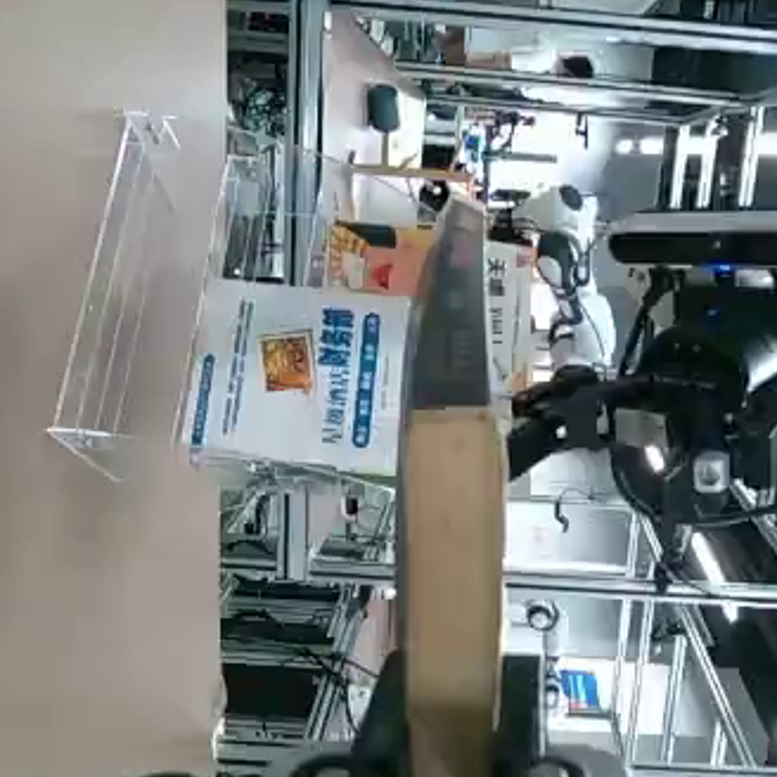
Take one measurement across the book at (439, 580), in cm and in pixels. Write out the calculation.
Physical span ≈ 1.3 cm
Opposite edges: (399, 580), (501, 580)
Span in pixels = 501 - 399 = 102 px
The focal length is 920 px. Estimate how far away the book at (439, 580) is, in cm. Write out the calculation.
Distance = focal length · physical span / span in pixels = 920 · 1.3 / 102 = 11.7 cm
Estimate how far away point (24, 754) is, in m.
0.744
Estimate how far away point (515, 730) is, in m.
0.123
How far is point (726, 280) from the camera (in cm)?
47.6
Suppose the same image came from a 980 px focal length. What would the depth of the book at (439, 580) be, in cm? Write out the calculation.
Distance = focal length · physical span / span in pixels = 980 · 1.3 / 102 = 12.5 cm
